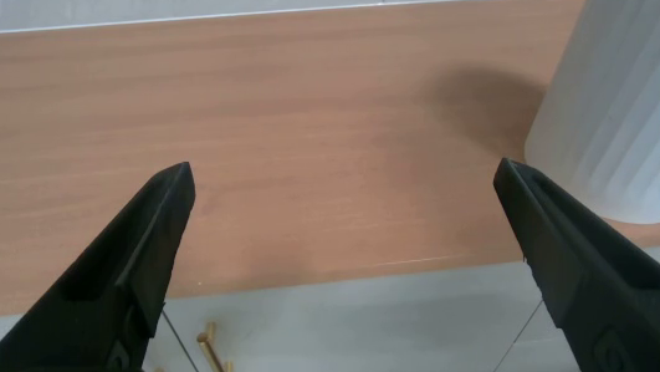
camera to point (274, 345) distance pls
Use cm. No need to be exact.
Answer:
43cm
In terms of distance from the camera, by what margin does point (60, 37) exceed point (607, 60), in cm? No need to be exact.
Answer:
32cm
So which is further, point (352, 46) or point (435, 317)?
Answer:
point (352, 46)
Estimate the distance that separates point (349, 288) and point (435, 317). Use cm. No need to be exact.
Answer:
13cm
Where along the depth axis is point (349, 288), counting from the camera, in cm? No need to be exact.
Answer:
36cm
